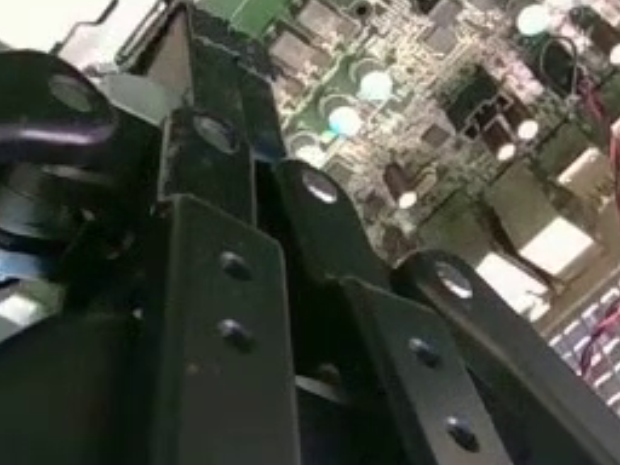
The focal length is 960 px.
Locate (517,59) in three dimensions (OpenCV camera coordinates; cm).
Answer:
(5.3, -4.6, 26.0)

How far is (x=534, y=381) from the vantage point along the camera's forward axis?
0.379ft

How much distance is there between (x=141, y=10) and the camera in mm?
226

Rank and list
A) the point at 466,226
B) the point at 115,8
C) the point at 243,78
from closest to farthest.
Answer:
the point at 243,78
the point at 115,8
the point at 466,226

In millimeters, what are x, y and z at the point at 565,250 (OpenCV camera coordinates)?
(65, 4, 264)

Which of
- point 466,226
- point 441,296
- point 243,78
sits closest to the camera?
point 441,296

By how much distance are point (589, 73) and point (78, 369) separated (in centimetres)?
20.9

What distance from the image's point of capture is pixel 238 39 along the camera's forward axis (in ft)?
0.53

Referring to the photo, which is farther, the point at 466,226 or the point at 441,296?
the point at 466,226

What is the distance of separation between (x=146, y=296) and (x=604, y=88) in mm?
202

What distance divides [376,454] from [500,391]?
2.9cm

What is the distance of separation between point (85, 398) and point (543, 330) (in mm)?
207

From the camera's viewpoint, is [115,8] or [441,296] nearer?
[441,296]

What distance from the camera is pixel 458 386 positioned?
10.0 centimetres

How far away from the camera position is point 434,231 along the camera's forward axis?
0.28 metres

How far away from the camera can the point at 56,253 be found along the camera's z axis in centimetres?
11.2

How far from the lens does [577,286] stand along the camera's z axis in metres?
0.27

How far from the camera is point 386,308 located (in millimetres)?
105

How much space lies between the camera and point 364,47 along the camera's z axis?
0.822ft

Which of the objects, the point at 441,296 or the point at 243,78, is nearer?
the point at 441,296

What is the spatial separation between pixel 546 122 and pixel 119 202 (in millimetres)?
180

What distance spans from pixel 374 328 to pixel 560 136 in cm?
18.5

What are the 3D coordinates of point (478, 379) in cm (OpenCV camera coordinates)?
(1.9, 1.6, 11.8)
